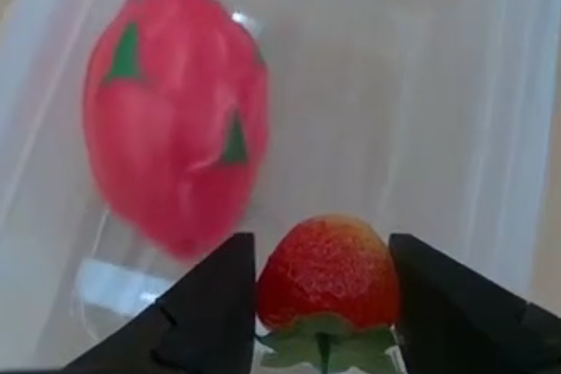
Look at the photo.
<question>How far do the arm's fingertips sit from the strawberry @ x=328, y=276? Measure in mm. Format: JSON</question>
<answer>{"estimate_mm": 18}</answer>
